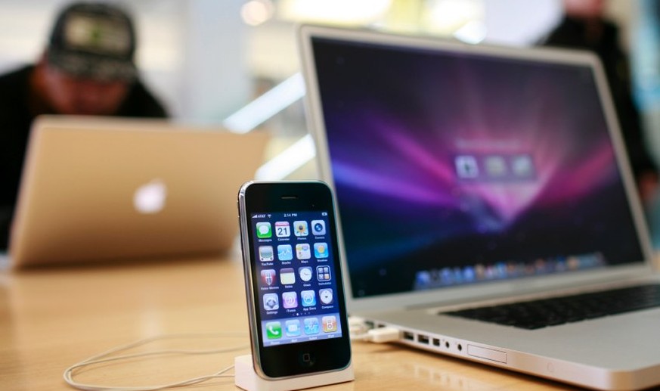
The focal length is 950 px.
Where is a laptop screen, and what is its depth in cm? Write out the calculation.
Location: (468, 166)
Edges: (325, 123), (631, 216)
Size in pixels = √((631 − 325)² + (216 − 123)²) = 320 px
Real size ≈ 30.7 cm
Depth = focal length × real size / size in pixels = 950 × 30.7 / 320 = 91.1 cm
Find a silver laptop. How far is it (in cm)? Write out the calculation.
Location: (129, 189)
Edges: (18, 205), (254, 173)
Size in pixels = √((254 − 18)² + (205 − 173)²) = 238 px
Real size ≈ 30.6 cm
Depth = focal length × real size / size in pixels = 950 × 30.6 / 238 = 122.1 cm
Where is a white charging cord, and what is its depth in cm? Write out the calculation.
Location: (106, 355)
Edges: (63, 373), (397, 330)
Size in pixels = √((397 − 63)² + (373 − 330)²) = 337 px
Real size ≈ 26.0 cm
Depth = focal length × real size / size in pixels = 950 × 26.0 / 337 = 73.3 cm
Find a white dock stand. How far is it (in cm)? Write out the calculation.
Location: (285, 383)
Edges: (237, 376), (353, 379)
Size in pixels = √((353 − 237)² + (379 − 376)²) = 116 px
Real size ≈ 7.8 cm
Depth = focal length × real size / size in pixels = 950 × 7.8 / 116 = 63.9 cm
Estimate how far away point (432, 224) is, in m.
0.86
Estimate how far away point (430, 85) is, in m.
0.92
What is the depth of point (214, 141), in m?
1.23
